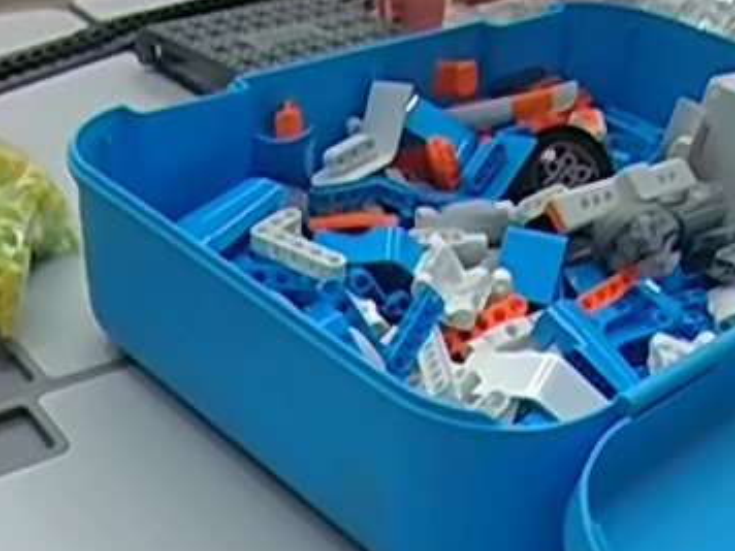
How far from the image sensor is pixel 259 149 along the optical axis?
55.4 cm

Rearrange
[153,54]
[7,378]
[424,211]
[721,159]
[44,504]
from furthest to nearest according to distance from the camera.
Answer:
[153,54] > [721,159] > [424,211] > [7,378] > [44,504]

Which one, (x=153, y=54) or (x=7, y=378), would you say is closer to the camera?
(x=7, y=378)

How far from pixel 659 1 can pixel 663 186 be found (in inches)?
14.81

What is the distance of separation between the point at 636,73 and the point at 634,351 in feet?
0.729

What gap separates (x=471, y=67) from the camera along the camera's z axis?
0.643 m

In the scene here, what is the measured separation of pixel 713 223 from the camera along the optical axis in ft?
1.968

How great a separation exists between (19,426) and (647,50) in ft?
1.353

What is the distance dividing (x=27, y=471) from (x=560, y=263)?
0.262m

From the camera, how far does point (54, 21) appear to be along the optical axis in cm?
87.1

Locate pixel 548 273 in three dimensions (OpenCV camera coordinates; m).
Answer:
(0.087, -0.001, 0.558)

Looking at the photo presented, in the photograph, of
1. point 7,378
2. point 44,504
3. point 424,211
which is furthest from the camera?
point 424,211

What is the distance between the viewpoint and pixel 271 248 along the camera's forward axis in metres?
0.508

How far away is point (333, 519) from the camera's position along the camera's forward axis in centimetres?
42.3

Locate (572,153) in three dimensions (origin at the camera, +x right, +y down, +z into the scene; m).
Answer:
(0.107, -0.063, 0.605)

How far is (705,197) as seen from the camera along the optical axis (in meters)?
0.606

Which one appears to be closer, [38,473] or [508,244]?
[38,473]

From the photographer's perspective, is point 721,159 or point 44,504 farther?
point 721,159

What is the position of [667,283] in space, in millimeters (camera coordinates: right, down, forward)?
(151, 4, 582)

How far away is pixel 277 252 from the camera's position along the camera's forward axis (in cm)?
50.7

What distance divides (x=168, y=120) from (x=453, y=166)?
14.5 cm

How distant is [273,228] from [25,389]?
127mm

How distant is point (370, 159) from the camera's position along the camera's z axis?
594mm
